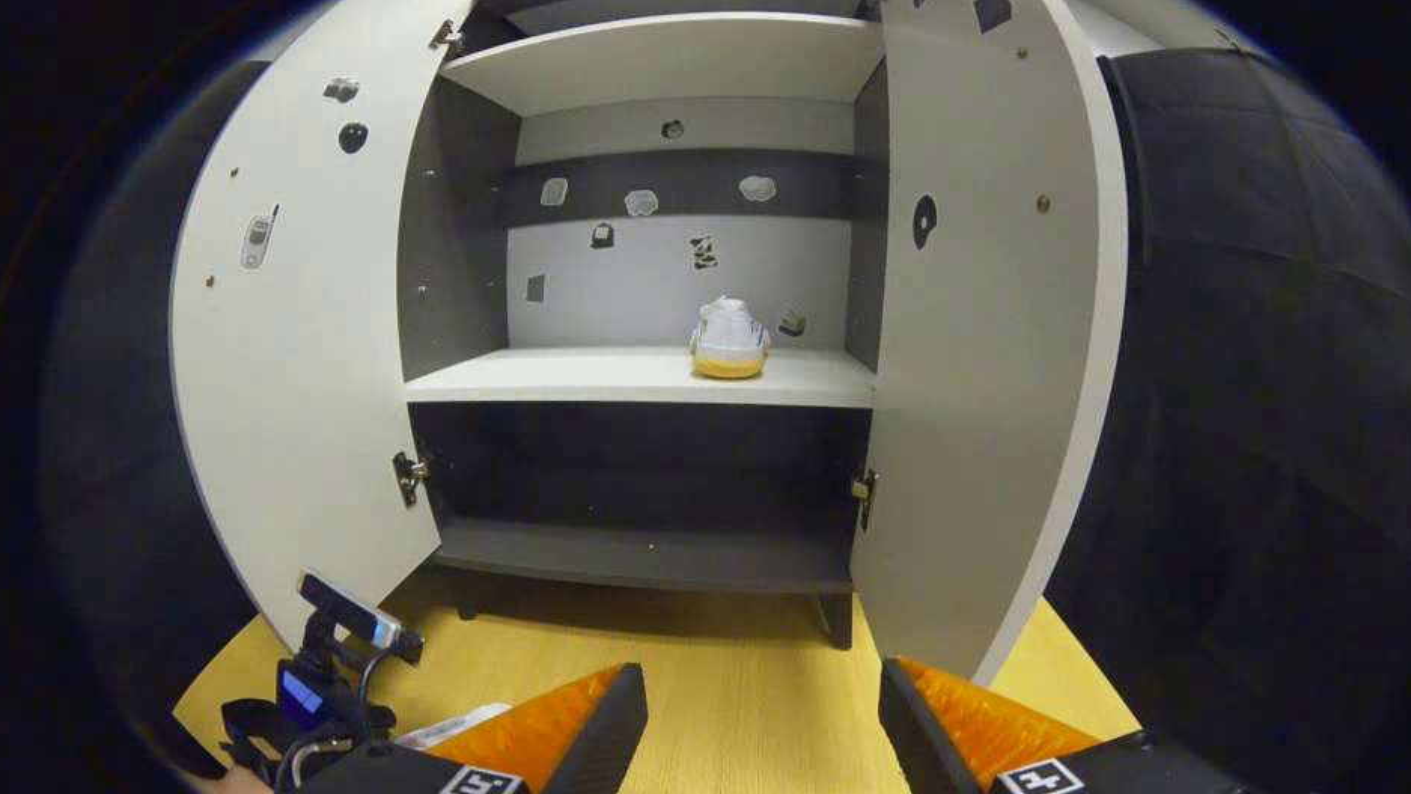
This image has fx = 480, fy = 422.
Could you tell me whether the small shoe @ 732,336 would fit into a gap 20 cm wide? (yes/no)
Yes
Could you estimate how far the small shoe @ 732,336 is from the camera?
Looks like 38.6 cm.
